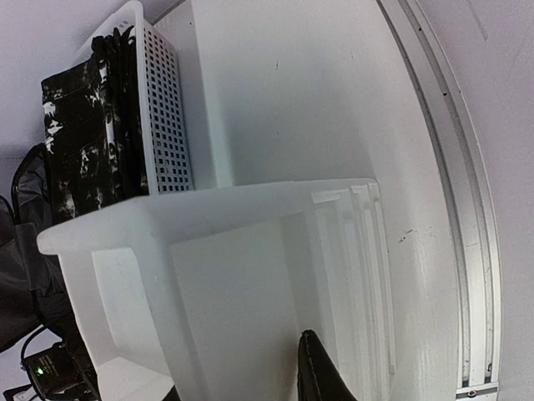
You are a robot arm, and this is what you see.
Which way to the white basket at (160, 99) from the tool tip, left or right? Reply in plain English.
The white basket at (160, 99) is positioned to the gripper's left.

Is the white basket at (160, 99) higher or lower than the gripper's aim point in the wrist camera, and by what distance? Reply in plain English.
In the end effector frame, the vertical misalignment between the approach axis and the white basket at (160, 99) is 5.5 cm up.

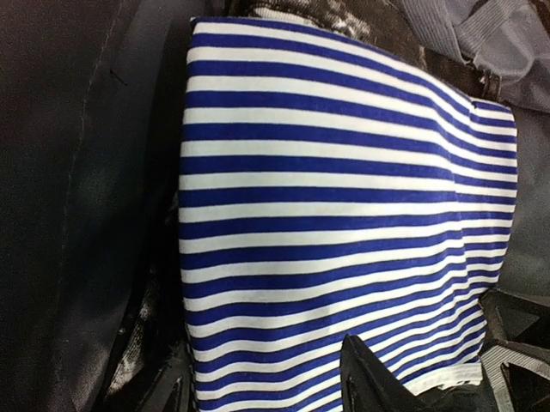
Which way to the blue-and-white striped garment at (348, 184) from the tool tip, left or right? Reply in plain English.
The blue-and-white striped garment is positioned to the gripper's right.

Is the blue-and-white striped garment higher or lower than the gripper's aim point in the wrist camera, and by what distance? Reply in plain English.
In the end effector frame, the vertical misalignment between the approach axis and the blue-and-white striped garment is 5.2 cm up.

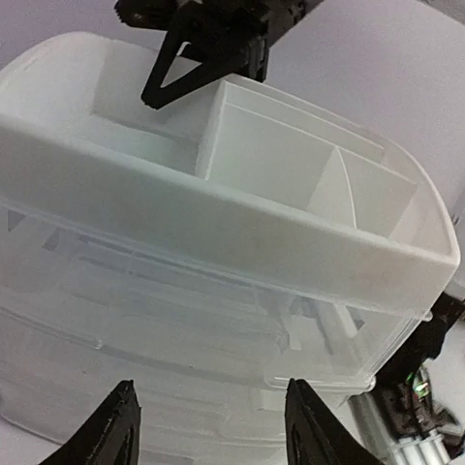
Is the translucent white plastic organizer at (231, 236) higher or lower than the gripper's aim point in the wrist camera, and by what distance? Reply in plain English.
In the end effector frame, the vertical misalignment between the approach axis and the translucent white plastic organizer at (231, 236) is 3.6 cm up.

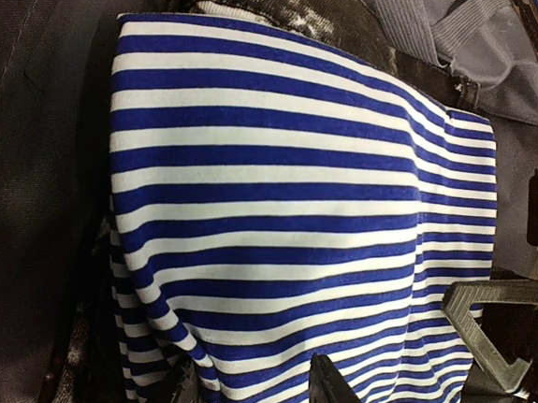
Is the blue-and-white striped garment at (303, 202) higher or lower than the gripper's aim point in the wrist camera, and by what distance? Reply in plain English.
In the end effector frame, the vertical misalignment between the approach axis and the blue-and-white striped garment is 4.9 cm up.

